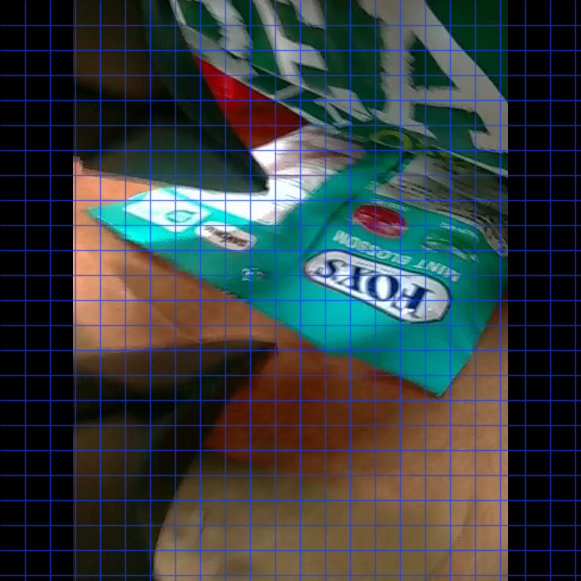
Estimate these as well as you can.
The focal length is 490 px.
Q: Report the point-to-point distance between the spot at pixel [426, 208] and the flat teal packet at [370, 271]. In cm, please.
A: 3.8
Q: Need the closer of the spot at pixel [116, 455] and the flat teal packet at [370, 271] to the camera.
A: spot at pixel [116, 455]
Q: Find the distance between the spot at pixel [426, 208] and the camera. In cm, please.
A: 17.5
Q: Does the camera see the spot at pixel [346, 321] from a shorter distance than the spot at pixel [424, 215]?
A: yes
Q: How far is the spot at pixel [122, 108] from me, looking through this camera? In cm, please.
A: 8.0
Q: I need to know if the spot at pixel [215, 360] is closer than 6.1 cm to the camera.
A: no
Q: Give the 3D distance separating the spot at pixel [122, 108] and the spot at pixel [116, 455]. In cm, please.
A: 5.3
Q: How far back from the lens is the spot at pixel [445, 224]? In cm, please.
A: 16.7
